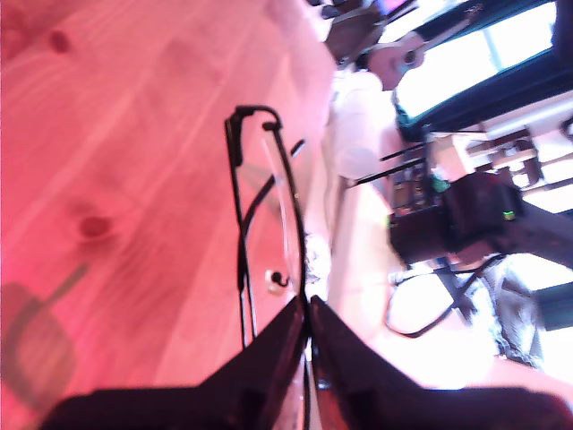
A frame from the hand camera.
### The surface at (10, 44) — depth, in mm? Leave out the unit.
193

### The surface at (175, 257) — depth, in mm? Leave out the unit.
237

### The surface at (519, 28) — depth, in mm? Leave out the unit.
3288

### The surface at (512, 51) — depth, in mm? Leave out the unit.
3346

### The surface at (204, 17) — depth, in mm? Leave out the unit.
334

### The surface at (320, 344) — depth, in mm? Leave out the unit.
100

